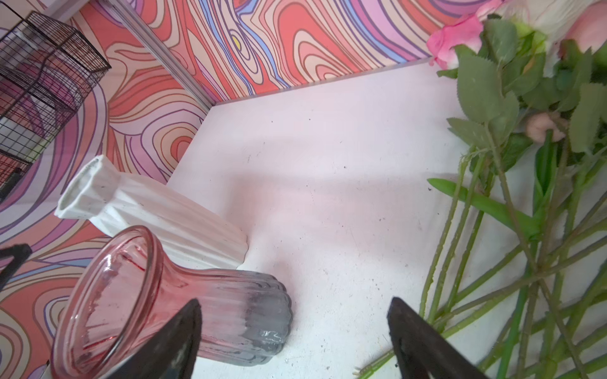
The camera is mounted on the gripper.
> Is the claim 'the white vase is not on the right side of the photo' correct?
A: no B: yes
B
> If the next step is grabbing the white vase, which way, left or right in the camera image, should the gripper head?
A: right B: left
B
